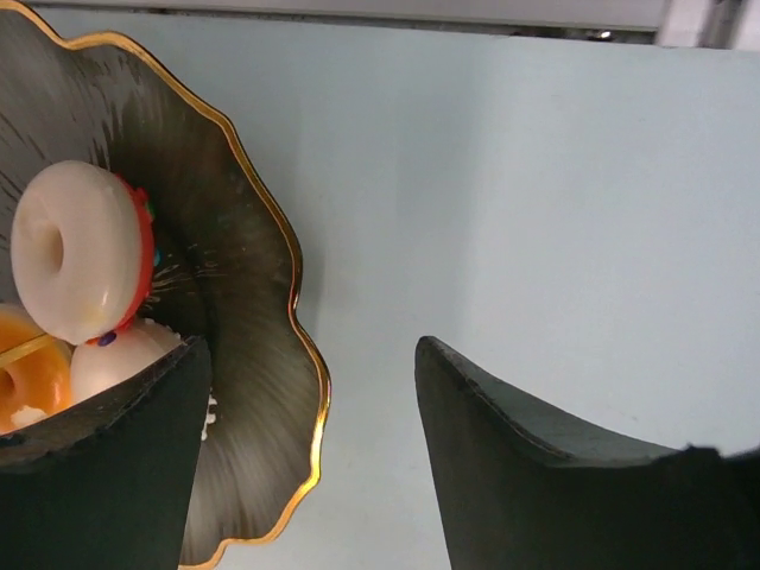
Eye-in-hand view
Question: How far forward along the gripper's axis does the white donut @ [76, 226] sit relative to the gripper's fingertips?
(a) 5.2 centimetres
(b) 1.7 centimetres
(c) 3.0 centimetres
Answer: a

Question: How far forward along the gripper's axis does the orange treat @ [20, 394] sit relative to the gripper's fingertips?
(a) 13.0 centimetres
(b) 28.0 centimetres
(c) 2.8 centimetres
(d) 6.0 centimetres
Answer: c

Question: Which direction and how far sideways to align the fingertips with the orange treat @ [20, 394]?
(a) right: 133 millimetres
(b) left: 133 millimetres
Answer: b

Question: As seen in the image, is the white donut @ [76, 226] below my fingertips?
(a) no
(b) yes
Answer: a

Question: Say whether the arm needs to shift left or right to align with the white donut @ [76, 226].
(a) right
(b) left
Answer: b

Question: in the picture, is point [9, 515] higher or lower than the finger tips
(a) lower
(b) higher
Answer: a

